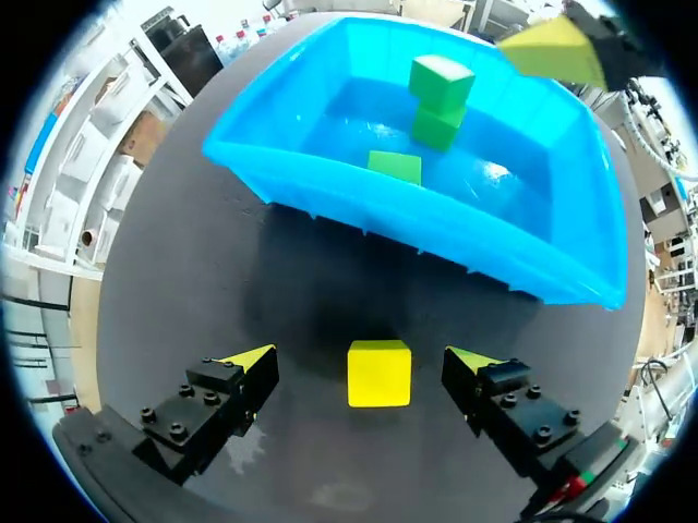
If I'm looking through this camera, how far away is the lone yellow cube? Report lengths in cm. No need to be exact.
10 cm

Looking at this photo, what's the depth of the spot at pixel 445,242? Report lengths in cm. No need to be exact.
11 cm

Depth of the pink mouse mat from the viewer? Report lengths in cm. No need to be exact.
Not in view

